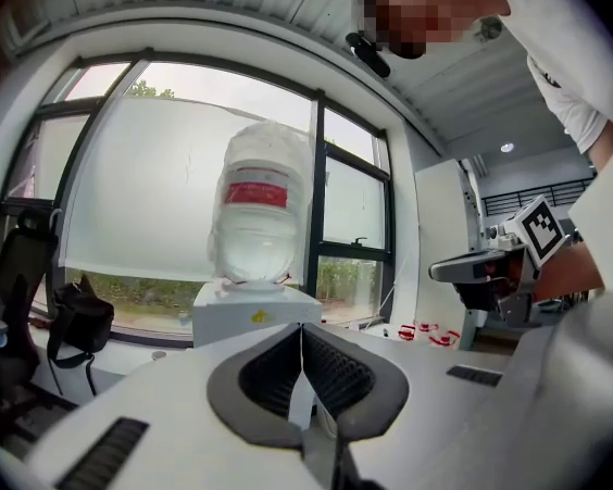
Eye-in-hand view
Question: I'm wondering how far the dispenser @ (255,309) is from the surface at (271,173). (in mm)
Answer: 319 millimetres.

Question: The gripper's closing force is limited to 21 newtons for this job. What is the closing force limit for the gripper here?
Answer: 21 newtons

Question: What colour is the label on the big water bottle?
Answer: The label is mostly red, with some white.

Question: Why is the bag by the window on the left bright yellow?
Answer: The bag on the left is actually black, not yellow.

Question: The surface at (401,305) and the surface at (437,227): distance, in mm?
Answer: 770 millimetres.

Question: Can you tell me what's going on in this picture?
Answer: A wide-angle view past a dark two-fingered gripper shows a large plastic-wrapped water bottle upside down on a white stand by big windows, with a person partly visible on the right holding a device with a black-and-white square marker.

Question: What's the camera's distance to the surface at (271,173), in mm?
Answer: 383 millimetres.

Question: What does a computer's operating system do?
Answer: It manages the computer's hardware and lets other programs run on it.

